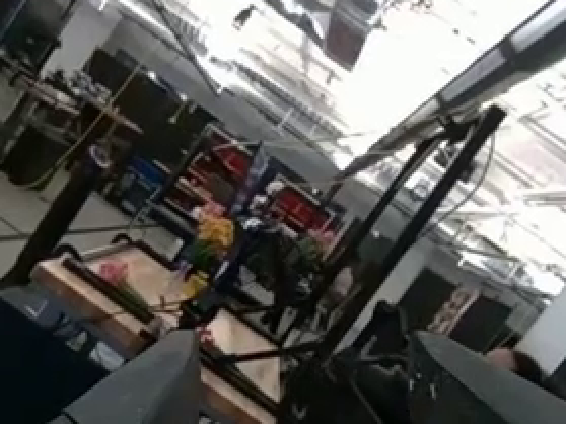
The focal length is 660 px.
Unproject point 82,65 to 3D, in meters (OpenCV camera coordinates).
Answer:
(-1.668, -1.203, 5.434)

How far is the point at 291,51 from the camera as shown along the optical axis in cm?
539.1

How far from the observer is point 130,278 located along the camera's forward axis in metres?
2.044

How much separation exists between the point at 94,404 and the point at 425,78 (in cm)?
525.3

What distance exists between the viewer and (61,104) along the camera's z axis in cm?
537.3

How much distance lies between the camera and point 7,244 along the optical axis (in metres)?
4.294

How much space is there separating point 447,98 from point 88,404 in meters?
3.713

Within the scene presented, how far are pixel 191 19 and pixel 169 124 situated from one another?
87.9cm

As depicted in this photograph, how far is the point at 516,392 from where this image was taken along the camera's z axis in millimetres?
81

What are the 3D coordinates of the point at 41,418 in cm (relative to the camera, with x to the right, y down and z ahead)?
(-61.1, 52.3, 160.0)

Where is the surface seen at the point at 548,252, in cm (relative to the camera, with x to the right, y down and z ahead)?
(204.9, 32.1, 516.2)

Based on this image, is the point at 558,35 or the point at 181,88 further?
the point at 181,88

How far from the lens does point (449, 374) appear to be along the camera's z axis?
8.8 cm

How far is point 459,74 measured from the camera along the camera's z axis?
11.288 feet

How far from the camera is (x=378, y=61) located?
5.346 meters

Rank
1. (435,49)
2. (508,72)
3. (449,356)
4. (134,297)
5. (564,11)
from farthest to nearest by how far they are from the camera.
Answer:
(435,49) → (508,72) → (564,11) → (134,297) → (449,356)

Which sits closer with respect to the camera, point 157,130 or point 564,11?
point 564,11

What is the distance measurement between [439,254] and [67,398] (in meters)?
4.113

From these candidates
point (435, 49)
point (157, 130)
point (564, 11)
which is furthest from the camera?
point (157, 130)

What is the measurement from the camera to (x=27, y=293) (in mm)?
1786

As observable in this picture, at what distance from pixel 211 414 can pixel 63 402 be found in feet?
1.237

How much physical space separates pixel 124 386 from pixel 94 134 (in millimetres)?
5585
